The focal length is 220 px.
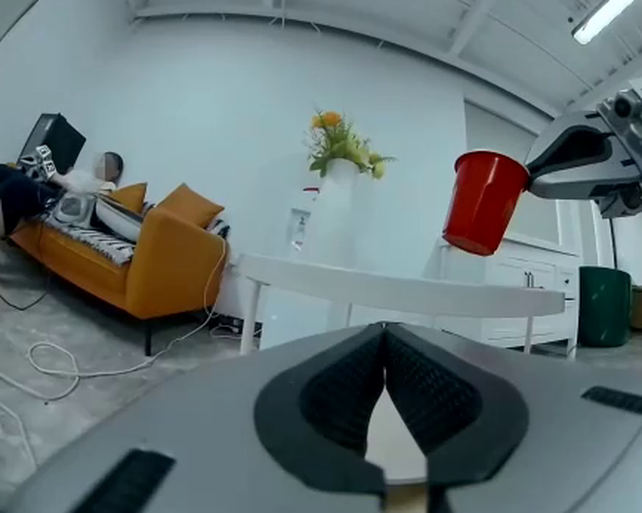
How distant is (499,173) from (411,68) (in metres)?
2.387

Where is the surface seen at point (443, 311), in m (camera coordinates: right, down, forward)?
(0.093, 0.047, 0.160)

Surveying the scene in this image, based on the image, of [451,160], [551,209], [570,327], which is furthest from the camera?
[551,209]

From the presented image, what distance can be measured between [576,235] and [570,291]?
1.307m

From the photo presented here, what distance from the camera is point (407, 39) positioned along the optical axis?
1.407 metres

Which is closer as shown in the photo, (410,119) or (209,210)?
(209,210)

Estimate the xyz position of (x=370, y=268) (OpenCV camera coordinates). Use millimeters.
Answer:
(313, 81, 1427)

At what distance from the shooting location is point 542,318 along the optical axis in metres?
0.930

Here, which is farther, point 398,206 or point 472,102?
point 472,102

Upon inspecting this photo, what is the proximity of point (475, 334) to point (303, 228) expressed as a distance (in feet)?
3.397

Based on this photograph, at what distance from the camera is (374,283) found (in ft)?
0.569

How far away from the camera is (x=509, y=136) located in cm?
167.5

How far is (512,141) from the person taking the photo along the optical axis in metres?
1.670

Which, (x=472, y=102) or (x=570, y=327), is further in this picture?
(x=472, y=102)

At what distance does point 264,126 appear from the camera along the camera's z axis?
1.508 m

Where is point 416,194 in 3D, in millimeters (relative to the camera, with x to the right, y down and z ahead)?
(682, -443, 1471)

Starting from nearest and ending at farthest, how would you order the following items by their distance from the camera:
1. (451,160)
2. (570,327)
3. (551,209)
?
(570,327), (451,160), (551,209)

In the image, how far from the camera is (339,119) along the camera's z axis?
0.405m

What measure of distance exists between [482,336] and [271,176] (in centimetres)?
157.9

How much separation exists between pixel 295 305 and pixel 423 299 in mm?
962

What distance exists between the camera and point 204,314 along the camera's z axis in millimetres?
1394

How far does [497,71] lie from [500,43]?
13.99 inches

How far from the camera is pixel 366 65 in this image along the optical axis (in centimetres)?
156.7
